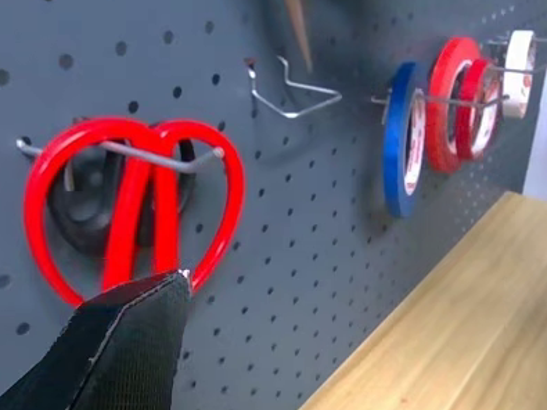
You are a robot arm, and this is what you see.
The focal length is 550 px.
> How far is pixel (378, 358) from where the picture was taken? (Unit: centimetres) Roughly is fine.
47 cm
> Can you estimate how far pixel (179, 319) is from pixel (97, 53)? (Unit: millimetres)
150 mm
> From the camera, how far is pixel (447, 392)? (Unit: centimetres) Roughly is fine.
43 cm
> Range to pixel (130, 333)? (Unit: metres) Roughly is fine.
0.08 m
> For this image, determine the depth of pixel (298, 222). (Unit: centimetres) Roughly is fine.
35 cm
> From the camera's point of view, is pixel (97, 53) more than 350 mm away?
no
